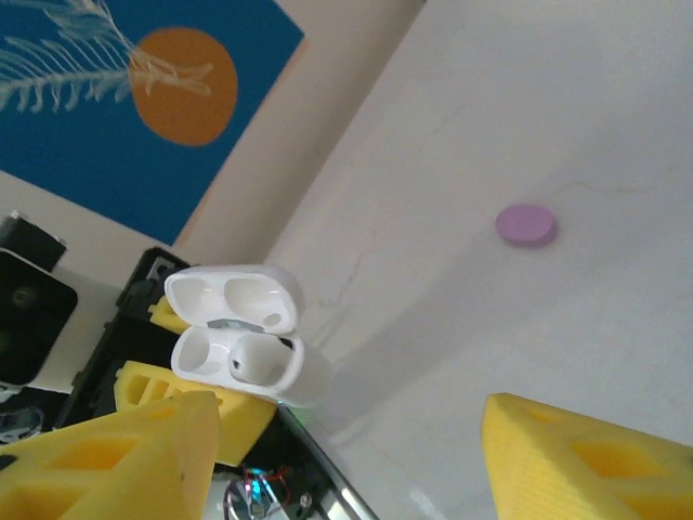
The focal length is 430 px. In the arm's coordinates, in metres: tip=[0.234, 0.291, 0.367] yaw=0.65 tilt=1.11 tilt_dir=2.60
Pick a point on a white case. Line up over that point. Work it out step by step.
White case: at (242, 346)
Going straight down, the gripper lands at: (611, 479)
Error right in the picture ≈ -0.041 m
Error up in the picture ≈ 0.024 m
Picture right, in the arm's axes = (cos(yaw), sin(yaw)) = (cos(0.65), sin(0.65)) = (0.796, 0.605)
Picture up, in the arm's axes = (-sin(yaw), cos(yaw)) = (-0.605, 0.796)
Move = error right × picture right + error up × picture up = -0.041 × (0.796, 0.605) + 0.024 × (-0.605, 0.796) = (-0.047, -0.006) m
Goal = tip + move = (0.234, 0.291) + (-0.047, -0.006) = (0.187, 0.285) m
Distance to move = √((-0.047)² + (-0.006)²) = 0.047 m
Lined up to begin with (within 0.02 m)? 0.047 ≥ 0.02, so no
